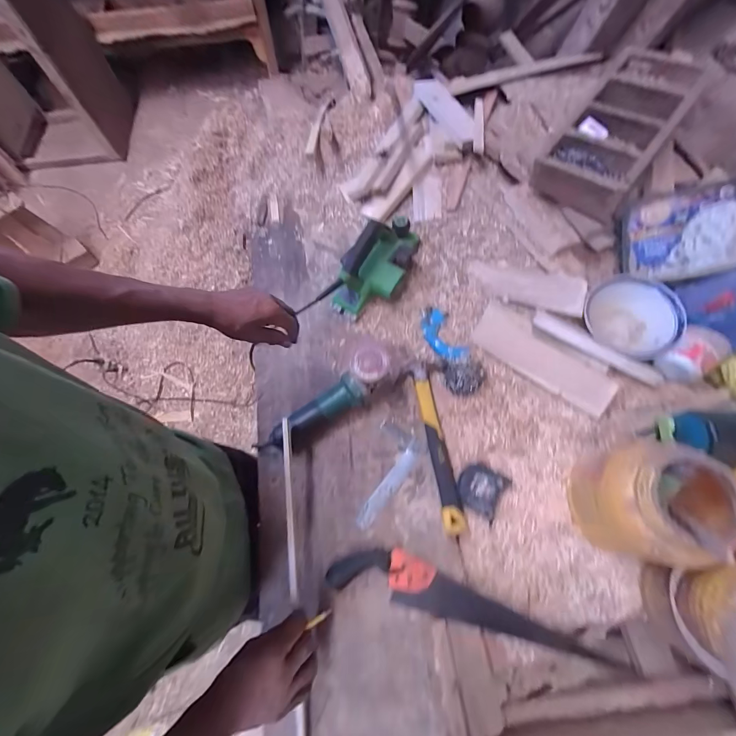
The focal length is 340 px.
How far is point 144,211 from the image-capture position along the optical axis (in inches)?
73.89

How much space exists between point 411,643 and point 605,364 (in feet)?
1.99

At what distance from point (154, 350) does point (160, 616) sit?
1.52 metres

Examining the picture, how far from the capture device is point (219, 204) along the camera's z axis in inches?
47.49

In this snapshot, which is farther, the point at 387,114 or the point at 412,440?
the point at 387,114

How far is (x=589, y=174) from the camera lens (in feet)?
2.15

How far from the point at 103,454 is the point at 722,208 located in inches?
38.76

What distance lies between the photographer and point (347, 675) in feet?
1.85

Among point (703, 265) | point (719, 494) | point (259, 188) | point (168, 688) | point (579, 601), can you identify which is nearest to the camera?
point (719, 494)

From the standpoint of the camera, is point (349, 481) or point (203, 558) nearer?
point (203, 558)

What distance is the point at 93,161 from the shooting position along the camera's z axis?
2.03 metres

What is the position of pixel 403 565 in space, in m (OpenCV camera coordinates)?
(0.060, 0.335, 0.586)

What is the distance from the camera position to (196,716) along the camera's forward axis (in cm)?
42.0

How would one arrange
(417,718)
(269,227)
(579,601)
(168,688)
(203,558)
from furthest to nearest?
(168,688)
(269,227)
(579,601)
(417,718)
(203,558)

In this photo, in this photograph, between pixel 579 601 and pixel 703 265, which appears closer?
pixel 579 601

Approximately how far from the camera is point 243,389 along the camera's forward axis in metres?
1.50

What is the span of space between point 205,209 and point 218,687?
129.4cm

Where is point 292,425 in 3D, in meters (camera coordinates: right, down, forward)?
(-0.147, 0.111, 0.673)

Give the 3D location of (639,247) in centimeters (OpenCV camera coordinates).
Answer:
(53.9, -23.9, 67.3)

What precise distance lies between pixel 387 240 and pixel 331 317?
0.22m

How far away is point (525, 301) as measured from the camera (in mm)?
736

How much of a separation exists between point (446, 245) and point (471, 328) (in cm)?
24.3

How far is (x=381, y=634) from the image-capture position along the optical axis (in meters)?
0.57
